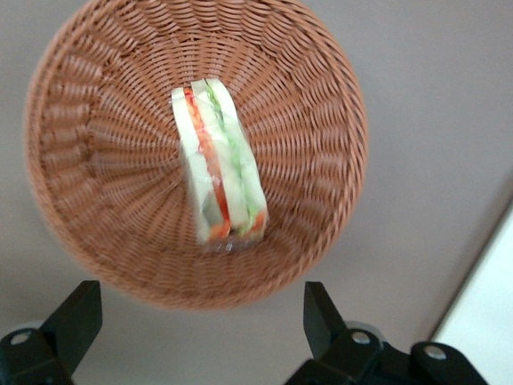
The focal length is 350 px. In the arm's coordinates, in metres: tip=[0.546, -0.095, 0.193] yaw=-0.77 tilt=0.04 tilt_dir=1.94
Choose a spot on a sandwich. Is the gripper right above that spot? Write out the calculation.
Sandwich: at (217, 172)
Spot straight below the gripper: (216, 236)
Offset right in the image: about 0.001 m
Offset up in the image: about 0.042 m
Image right, in the arm's axes = (cos(yaw), sin(yaw)) = (cos(-0.77), sin(-0.77)) = (0.718, -0.696)
Image up, in the arm's axes = (-sin(yaw), cos(yaw)) = (0.696, 0.718)
Move = offset right * image right + offset up * image up = 0.001 * (0.718, -0.696) + 0.042 * (0.696, 0.718) = (0.030, 0.029) m
Target = tip + move = (0.546, -0.095) + (0.030, 0.029) = (0.576, -0.066) m
Distance to move = sqrt(0.030^2 + 0.029^2) = 0.042 m
Lined up (within 0.02 m)? 0.042 >= 0.02, so no
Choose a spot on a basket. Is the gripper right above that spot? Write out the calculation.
Basket: at (104, 118)
Spot straight below the gripper: (216, 236)
Offset right in the image: about -0.115 m
Offset up in the image: about 0.082 m
Image right, in the arm's axes = (cos(yaw), sin(yaw)) = (cos(-0.77), sin(-0.77)) = (0.718, -0.696)
Image up, in the arm's axes = (-sin(yaw), cos(yaw)) = (0.696, 0.718)
Move = offset right * image right + offset up * image up = -0.115 * (0.718, -0.696) + 0.082 * (0.696, 0.718) = (-0.025, 0.139) m
Target = tip + move = (0.546, -0.095) + (-0.025, 0.139) = (0.521, 0.044) m
Distance to move = sqrt((-0.025)^2 + 0.139^2) = 0.141 m
Lined up (within 0.02 m)? 0.141 >= 0.02, so no
